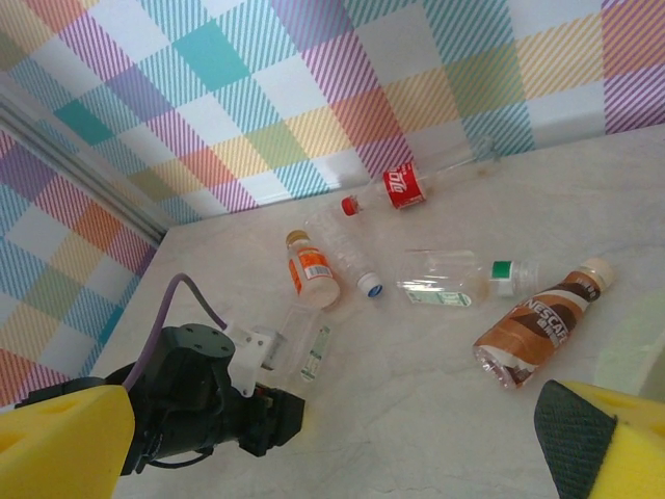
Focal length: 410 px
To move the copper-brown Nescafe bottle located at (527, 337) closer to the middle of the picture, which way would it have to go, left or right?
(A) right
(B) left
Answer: B
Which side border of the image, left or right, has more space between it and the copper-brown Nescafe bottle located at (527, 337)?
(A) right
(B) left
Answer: B
